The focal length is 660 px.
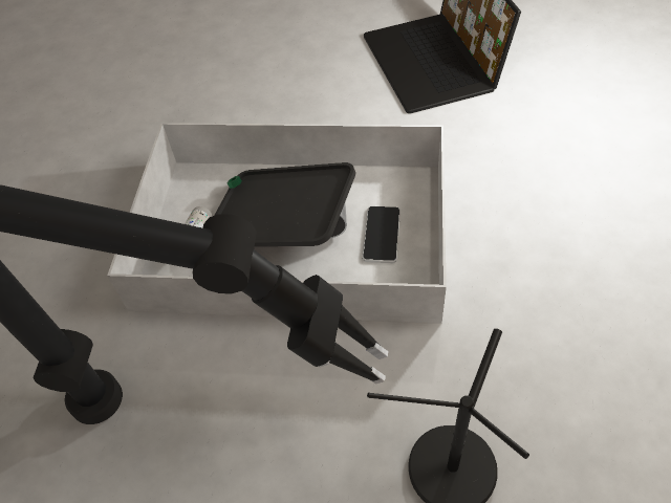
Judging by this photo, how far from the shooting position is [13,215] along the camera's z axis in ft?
2.438

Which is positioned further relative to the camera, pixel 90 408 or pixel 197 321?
pixel 197 321

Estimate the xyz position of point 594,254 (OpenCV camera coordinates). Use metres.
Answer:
(0.505, 0.005, 1.291)

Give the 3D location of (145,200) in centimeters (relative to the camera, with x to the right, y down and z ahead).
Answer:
(-38.4, -10.3, 134.0)

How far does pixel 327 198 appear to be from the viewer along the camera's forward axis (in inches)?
50.74

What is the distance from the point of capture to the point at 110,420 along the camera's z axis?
1149 mm

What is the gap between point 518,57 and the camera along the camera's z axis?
1667 millimetres

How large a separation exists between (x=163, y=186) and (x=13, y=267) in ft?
1.137

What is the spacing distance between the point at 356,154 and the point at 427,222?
0.734 feet

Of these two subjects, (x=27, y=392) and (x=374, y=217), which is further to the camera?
(x=374, y=217)

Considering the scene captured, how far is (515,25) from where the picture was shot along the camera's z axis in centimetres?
145.5

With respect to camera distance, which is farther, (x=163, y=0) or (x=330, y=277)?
(x=163, y=0)

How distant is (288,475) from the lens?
1.071m

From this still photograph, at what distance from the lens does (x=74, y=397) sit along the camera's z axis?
1.102m

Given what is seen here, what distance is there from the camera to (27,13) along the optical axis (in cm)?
193.5

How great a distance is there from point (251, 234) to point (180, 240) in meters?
0.091

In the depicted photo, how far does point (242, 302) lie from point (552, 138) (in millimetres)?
788

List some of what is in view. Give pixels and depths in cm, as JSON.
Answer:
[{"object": "laptop", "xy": [447, 52], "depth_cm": 167.5}, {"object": "phone", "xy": [382, 235], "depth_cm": 134.0}, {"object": "tray", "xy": [290, 202], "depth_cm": 132.2}]
